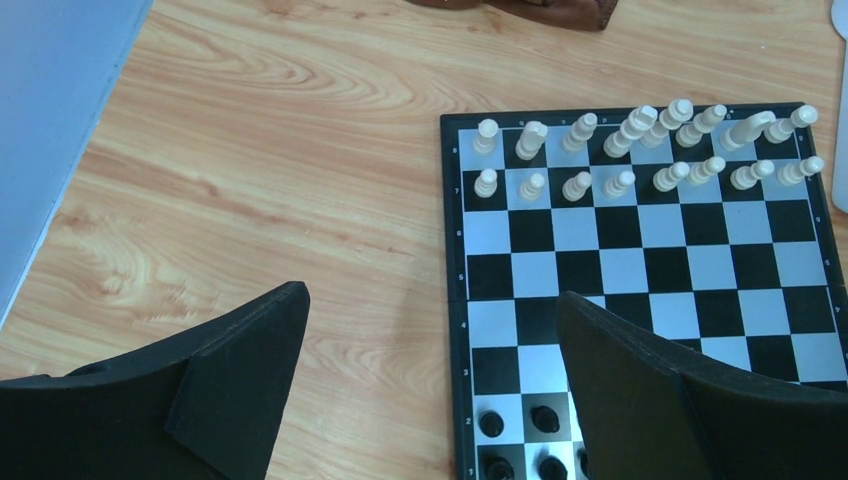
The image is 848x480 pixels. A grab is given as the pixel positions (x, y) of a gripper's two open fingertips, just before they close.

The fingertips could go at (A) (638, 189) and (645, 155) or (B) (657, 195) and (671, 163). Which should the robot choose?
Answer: B

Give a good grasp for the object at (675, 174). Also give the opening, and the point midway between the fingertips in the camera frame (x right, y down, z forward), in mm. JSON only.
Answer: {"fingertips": [[660, 196], [669, 163]], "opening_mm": 27, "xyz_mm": [168, -47, 309]}

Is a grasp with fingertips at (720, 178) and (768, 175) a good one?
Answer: Yes

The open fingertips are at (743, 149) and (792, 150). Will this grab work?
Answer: No

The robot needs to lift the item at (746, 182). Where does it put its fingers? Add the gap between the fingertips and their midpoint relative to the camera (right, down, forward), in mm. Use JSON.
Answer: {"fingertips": [[717, 174], [771, 180]], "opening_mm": 39, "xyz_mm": [226, -48, 308]}

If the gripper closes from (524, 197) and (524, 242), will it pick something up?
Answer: No

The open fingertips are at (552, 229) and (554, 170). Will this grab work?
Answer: No

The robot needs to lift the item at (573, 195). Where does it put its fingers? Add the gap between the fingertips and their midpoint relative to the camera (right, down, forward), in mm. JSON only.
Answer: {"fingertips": [[573, 167], [575, 212]], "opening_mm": 34, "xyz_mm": [103, -40, 309]}

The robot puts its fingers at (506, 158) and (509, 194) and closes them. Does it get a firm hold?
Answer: No

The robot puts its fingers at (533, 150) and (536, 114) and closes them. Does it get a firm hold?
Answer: No

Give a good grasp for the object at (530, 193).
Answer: [[528, 168], [534, 212]]

